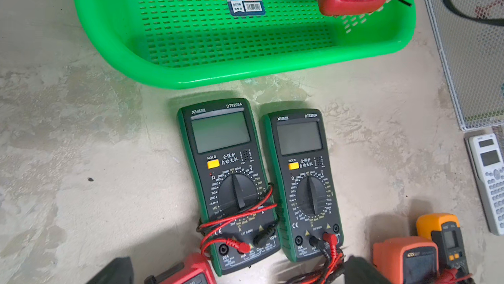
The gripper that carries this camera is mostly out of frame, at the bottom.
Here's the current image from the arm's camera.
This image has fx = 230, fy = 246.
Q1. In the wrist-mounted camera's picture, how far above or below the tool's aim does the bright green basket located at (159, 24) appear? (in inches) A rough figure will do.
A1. up 3 inches

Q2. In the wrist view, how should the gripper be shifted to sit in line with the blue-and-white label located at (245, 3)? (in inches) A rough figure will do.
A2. right 0 inches; up 4 inches

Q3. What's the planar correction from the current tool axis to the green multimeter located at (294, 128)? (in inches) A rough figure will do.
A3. right 3 inches; down 1 inch

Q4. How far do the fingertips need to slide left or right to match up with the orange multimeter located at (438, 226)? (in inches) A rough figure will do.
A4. right 11 inches

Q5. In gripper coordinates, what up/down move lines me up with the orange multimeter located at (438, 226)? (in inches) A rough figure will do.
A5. down 6 inches

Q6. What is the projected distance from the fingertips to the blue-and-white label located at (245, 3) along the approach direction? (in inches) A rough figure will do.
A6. 12 inches

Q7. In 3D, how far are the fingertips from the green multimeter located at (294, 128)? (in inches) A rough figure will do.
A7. 8 inches

